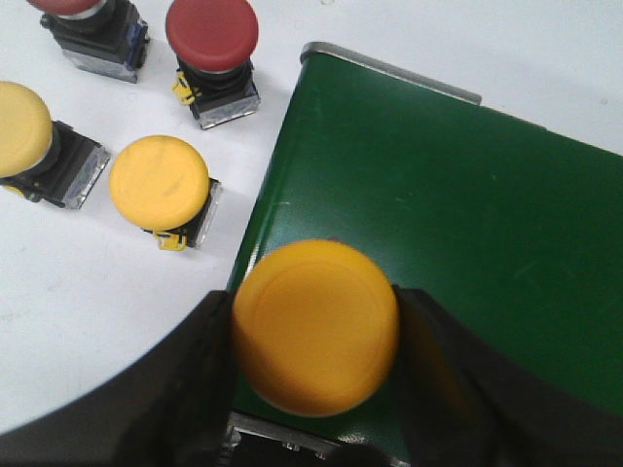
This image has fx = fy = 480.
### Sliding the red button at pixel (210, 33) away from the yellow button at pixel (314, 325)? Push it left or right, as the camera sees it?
Left

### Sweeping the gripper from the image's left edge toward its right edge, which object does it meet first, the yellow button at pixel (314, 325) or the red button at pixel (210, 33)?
The red button

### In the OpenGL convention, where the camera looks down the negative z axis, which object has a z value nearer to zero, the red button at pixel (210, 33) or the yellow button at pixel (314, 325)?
The yellow button

